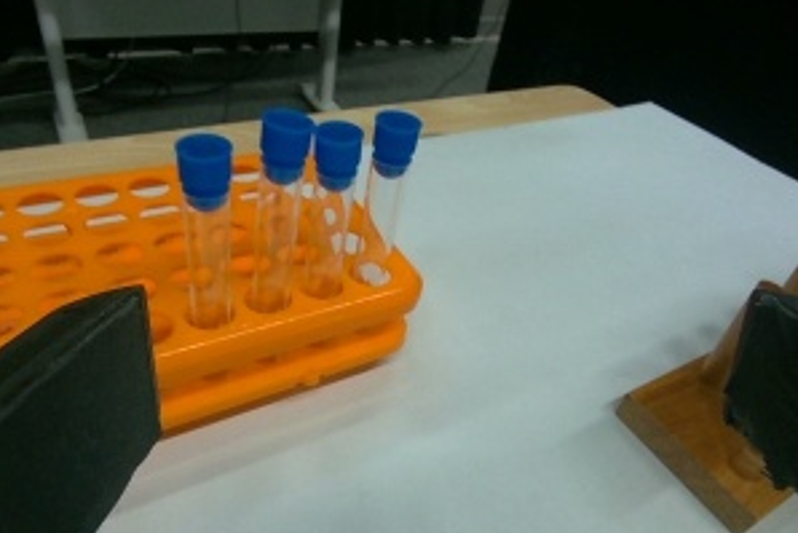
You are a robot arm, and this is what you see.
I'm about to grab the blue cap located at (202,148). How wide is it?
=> 0.5 in
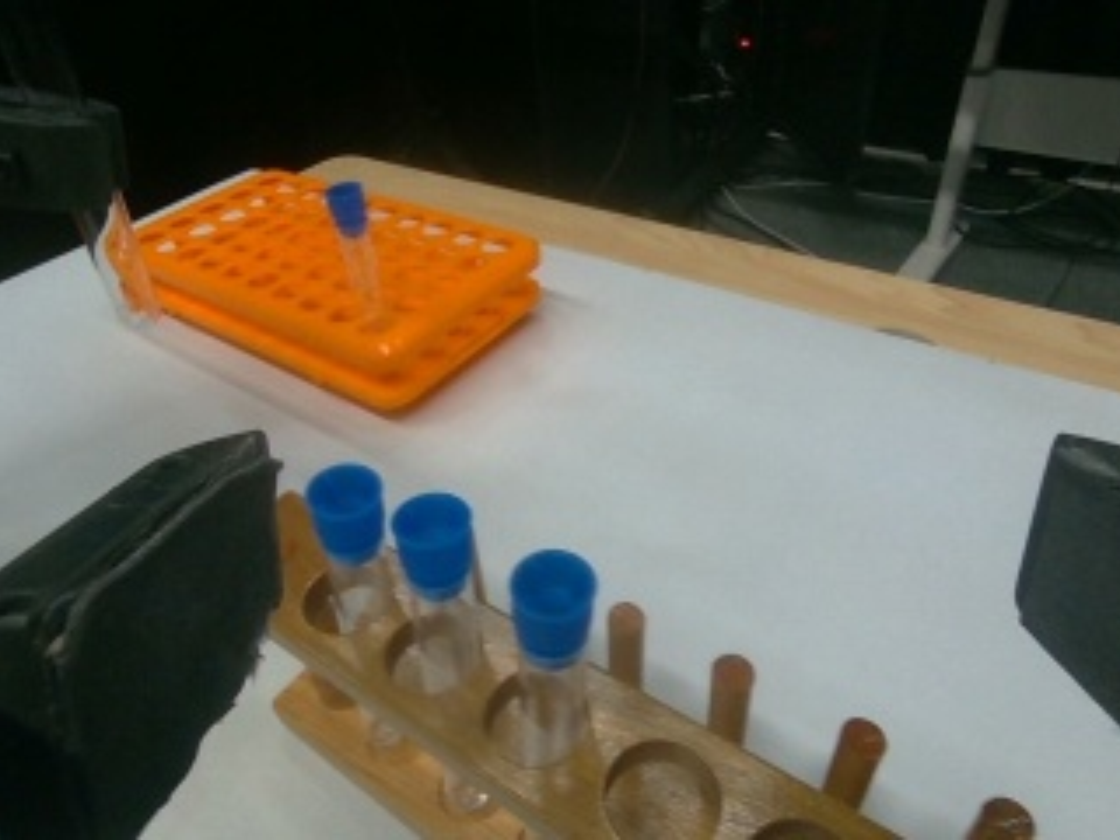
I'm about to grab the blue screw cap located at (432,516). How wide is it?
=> 0.5 in
